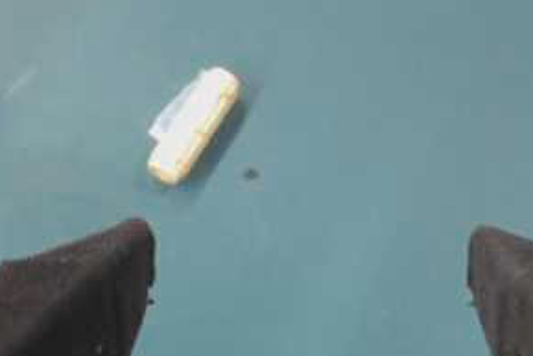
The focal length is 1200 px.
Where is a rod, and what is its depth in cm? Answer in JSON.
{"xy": [194, 128], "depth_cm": 24.0}
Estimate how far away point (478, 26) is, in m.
0.27
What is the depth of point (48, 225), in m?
0.23
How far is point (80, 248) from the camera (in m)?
0.14
